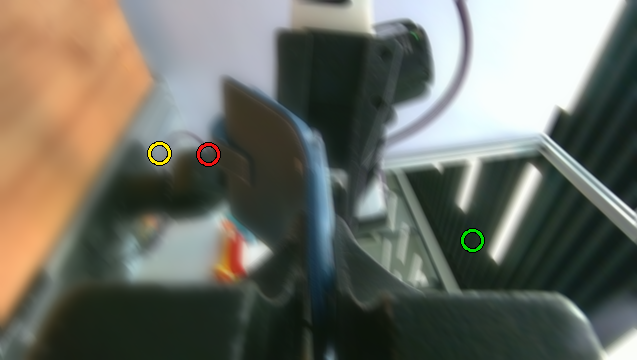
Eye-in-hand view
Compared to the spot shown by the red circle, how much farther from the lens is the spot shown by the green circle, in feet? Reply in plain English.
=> By about 10.6 feet.
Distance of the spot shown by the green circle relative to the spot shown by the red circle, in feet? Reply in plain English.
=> I get 12.4 feet.
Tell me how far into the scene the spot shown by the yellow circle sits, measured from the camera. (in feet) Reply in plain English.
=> 1.9 feet, roughly.
